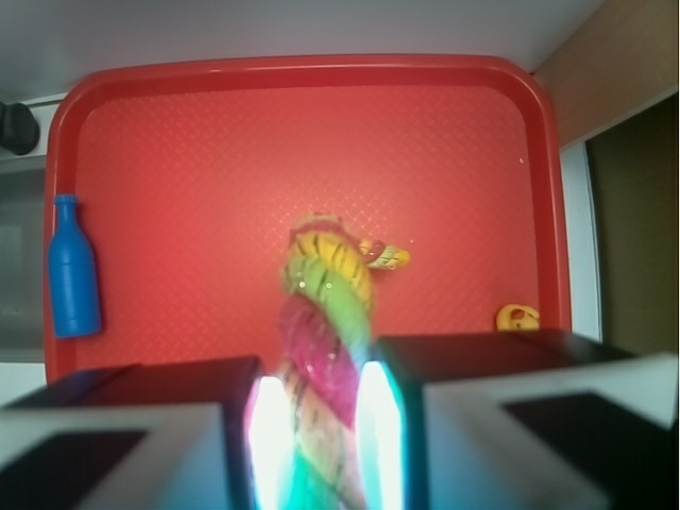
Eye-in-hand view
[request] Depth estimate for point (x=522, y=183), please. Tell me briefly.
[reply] It's 29.0 cm away.
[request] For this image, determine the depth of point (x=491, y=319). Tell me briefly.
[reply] About 28.4 cm.
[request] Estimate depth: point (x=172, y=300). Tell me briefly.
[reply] Close to 28.3 cm.
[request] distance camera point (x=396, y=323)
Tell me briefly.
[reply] Close to 28.2 cm.
